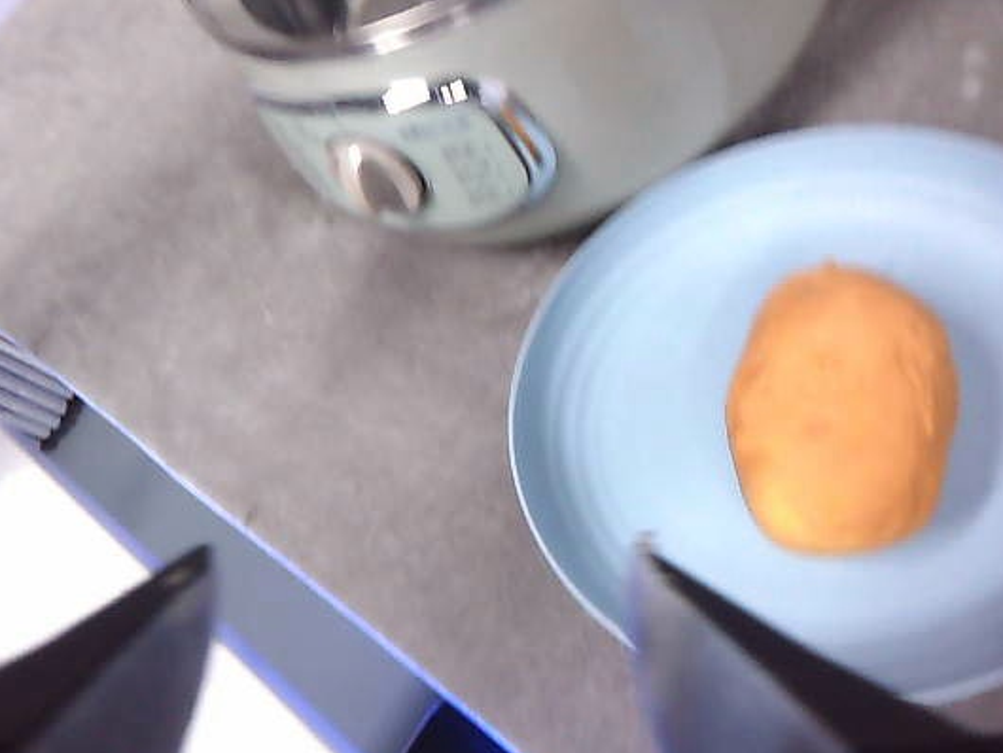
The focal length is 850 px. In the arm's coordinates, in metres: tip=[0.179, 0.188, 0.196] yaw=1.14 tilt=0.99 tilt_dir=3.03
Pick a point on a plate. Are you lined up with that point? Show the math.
Plate: at (633, 343)
Spot straight below the gripper: (659, 748)
Error right in the image ≈ 0.013 m, ignoring height (the point only appears left of the landing spot because of the viewpoint)
Error up in the image ≈ 0.142 m
Image right, in the arm's axes = (cos(yaw), sin(yaw)) = (cos(1.14), sin(1.14)) = (0.418, 0.909)
Image up, in the arm's axes = (-sin(yaw), cos(yaw)) = (-0.909, 0.418)
Move = error right × image right + error up × image up = 0.013 × (0.418, 0.909) + 0.142 × (-0.909, 0.418) = (-0.124, 0.071) m
Target = tip + move = (0.179, 0.188) + (-0.124, 0.071) = (0.055, 0.259) m
Distance to move = √((-0.124)² + 0.071²) = 0.143 m
Lined up (within 0.02 m)? 0.143 ≥ 0.02, so no
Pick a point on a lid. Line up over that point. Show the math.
Lid: at (267, 2)
Spot straight below the gripper: (659, 748)
Error right in the image ≈ -0.096 m
Error up in the image ≈ 0.272 m
Image right, in the arm's axes = (cos(yaw), sin(yaw)) = (cos(1.14), sin(1.14)) = (0.418, 0.909)
Image up, in the arm's axes = (-sin(yaw), cos(yaw)) = (-0.909, 0.418)
Move = error right × image right + error up × image up = -0.096 × (0.418, 0.909) + 0.272 × (-0.909, 0.418) = (-0.287, 0.026) m
Target = tip + move = (0.179, 0.188) + (-0.287, 0.026) = (-0.108, 0.214) m
Distance to move = √((-0.287)² + 0.026²) = 0.288 m
Lined up already (within 0.02 m)? 0.288 ≥ 0.02, so no
